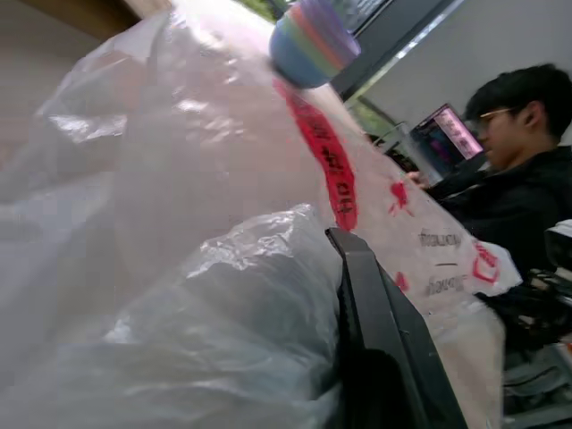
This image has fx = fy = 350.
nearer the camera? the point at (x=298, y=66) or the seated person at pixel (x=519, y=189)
The point at (x=298, y=66).
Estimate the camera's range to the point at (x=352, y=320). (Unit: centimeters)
6.5 cm.
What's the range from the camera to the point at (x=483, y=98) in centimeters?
91.2 cm.
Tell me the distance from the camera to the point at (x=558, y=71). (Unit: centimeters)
85.1 cm.
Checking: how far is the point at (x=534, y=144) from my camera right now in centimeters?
86.6 cm.
